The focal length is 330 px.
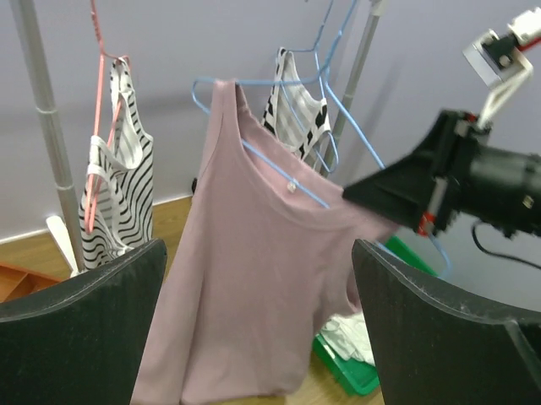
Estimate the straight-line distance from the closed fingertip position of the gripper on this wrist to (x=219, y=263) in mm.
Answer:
318

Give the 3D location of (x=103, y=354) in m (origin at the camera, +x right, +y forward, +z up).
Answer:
(-0.049, 0.096, -0.043)

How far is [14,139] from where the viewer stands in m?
0.588

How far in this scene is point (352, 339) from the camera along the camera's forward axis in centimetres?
66.4

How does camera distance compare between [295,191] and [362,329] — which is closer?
[295,191]

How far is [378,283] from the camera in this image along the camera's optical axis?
0.115 meters

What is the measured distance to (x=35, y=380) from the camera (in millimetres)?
69

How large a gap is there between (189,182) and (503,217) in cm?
75.5

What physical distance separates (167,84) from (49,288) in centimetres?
66.5

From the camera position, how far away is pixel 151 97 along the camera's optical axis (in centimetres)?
67.7

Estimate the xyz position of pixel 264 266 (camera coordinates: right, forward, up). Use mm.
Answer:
(-11, 432, -78)

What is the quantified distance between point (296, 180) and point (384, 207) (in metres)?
0.110

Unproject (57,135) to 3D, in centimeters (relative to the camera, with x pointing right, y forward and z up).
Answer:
(-28.3, 43.0, 9.4)

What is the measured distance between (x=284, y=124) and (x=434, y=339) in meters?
0.673

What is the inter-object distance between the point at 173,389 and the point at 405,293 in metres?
0.529

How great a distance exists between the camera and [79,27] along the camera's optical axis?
0.535 metres

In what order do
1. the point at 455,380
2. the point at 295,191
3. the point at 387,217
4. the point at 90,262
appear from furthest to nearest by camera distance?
the point at 90,262 > the point at 295,191 > the point at 387,217 > the point at 455,380

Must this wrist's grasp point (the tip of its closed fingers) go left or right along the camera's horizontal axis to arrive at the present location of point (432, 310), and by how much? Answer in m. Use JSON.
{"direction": "right", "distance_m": 0.043}

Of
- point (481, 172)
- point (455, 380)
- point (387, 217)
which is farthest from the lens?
point (387, 217)

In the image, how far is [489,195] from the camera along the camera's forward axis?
0.240m

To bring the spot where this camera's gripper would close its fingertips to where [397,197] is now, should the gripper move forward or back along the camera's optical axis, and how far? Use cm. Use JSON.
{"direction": "forward", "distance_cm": 14.7}

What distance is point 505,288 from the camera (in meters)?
0.704

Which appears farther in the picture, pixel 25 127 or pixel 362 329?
pixel 362 329

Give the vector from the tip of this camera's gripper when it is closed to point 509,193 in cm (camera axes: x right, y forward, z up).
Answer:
(17.4, 8.3, 2.8)

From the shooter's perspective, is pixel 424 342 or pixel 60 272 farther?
pixel 60 272

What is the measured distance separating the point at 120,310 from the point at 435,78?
0.786m

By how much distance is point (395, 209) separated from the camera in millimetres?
301
